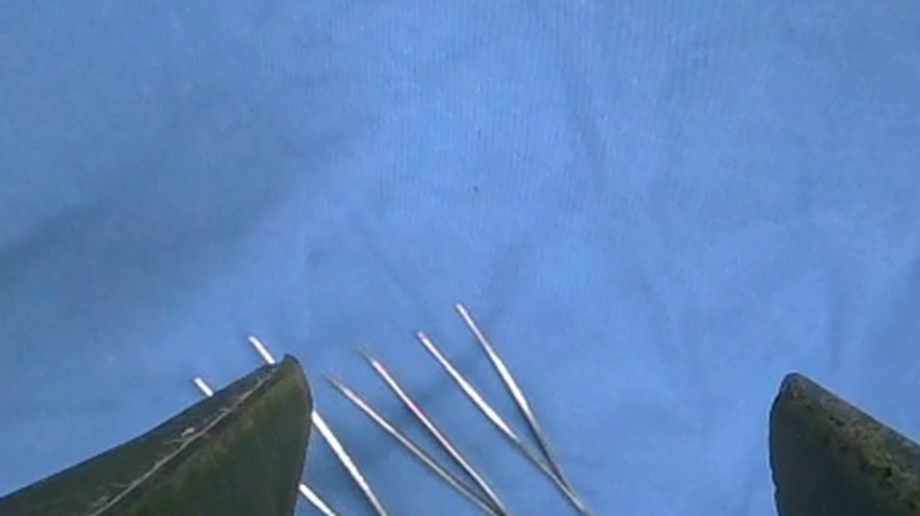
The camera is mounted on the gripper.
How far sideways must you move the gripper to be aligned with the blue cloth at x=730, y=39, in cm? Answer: right by 6.5
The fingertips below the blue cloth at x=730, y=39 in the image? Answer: yes
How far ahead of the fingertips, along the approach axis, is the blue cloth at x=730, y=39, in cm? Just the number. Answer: 19.1
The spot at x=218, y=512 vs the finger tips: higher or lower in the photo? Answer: lower
